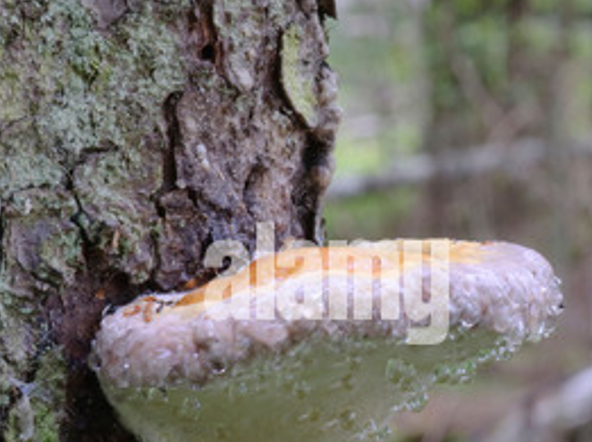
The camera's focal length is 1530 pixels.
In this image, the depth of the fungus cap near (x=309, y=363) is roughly 44.1 centimetres.
